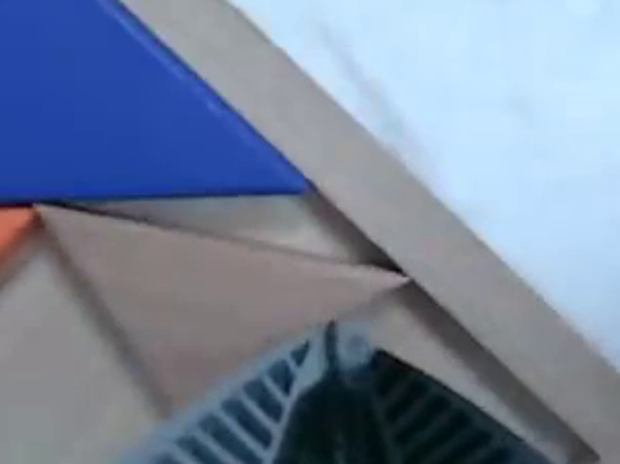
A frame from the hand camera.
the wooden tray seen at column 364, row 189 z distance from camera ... 4.6 inches
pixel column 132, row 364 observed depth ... 4.9 inches
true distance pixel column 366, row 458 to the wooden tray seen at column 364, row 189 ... 1.3 inches
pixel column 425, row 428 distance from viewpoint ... 4.3 inches
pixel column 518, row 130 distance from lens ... 4.6 inches
